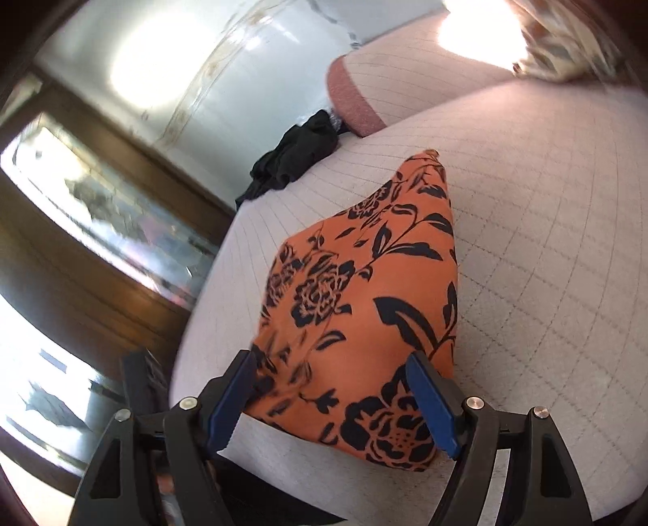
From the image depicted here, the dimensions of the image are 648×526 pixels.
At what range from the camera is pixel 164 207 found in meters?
0.964

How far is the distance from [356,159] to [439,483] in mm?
551

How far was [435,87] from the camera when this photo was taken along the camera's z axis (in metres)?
0.404

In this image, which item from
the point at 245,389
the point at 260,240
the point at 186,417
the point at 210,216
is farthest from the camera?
the point at 210,216

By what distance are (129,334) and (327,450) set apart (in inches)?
40.11

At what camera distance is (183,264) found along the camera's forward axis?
1023 mm

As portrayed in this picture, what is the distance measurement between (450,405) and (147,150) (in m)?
1.427

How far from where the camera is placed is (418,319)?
0.136 meters

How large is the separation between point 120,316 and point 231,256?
62.8cm

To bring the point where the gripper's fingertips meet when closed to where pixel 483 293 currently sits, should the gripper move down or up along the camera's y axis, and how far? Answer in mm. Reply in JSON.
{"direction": "up", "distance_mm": 29}

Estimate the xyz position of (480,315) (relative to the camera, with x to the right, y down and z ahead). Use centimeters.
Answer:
(12.2, 2.5, 17.3)

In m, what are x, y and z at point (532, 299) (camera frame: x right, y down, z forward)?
(0.159, 0.011, 0.145)

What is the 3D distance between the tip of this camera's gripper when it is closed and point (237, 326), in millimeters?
321

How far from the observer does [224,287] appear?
21.89 inches

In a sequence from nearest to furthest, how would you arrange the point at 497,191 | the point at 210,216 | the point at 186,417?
the point at 186,417 → the point at 497,191 → the point at 210,216

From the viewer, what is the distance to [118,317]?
74.6 centimetres

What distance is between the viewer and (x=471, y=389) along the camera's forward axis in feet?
0.480

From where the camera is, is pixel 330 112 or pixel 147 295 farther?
pixel 147 295

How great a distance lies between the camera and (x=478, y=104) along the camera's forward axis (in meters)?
0.314

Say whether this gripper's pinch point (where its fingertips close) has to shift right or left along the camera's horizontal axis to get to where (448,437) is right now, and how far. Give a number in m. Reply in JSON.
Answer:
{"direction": "right", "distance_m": 0.039}

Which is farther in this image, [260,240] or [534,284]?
[260,240]

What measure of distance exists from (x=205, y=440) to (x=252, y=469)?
0.824ft

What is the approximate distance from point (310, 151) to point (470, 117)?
39.7 centimetres

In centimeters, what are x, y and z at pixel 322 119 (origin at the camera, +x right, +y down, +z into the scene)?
(-1.5, -45.3, 57.7)

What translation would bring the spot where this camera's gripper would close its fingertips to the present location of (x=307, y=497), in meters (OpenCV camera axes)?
(-0.021, 0.164, 0.041)

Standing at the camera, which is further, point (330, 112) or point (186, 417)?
point (330, 112)

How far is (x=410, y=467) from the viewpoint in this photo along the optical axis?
11.2 centimetres
